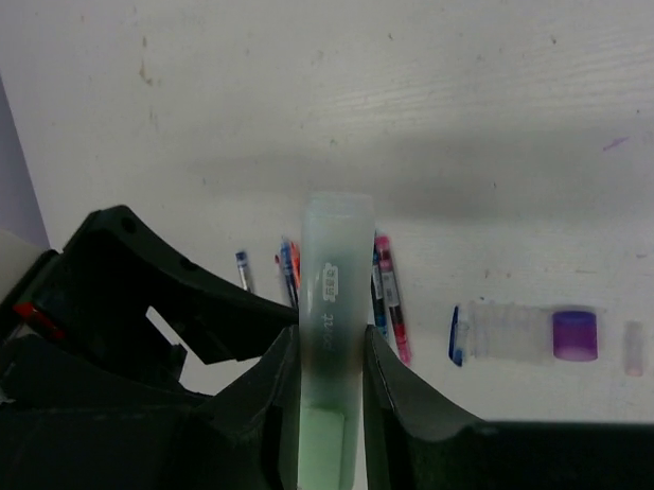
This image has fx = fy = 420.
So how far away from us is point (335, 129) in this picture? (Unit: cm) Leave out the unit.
34.2

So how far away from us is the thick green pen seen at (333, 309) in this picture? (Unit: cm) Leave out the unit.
14.1

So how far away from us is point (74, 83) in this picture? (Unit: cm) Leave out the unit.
50.9

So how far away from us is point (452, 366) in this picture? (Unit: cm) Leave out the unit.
34.3

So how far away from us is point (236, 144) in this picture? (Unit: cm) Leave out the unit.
40.1

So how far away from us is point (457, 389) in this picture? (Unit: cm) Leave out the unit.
34.5

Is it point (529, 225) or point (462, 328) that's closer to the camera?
point (529, 225)

